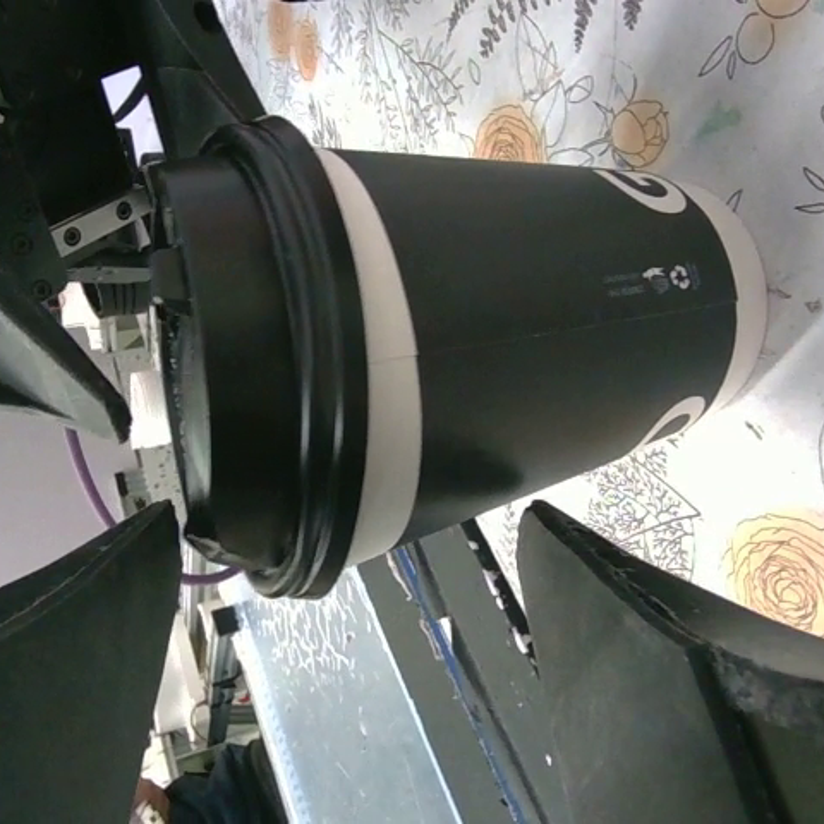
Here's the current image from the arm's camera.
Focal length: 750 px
Prompt: How much left-right adjustment before the fingers are lined up with the black lid in cm? Return JSON. Count right as positive.
Response: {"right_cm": -1}

Prompt: How far off is the black paper cup from the hand's fingertips in cm? Return JSON.
Response: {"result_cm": 5}

